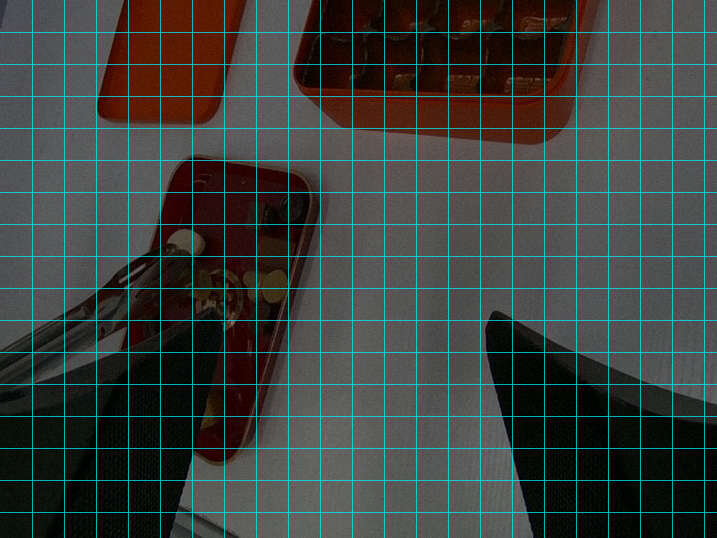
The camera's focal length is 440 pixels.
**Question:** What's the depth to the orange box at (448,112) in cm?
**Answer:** 27.1

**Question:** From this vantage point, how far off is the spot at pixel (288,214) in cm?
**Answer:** 34.6

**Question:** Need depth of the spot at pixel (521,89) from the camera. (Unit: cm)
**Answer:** 28.7

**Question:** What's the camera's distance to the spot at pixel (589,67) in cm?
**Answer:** 27.6

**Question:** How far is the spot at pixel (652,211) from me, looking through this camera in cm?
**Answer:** 24.9

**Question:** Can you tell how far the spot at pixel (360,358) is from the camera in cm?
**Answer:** 31.7

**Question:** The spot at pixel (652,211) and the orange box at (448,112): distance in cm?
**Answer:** 13.1

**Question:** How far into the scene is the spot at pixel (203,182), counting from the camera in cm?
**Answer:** 41.2

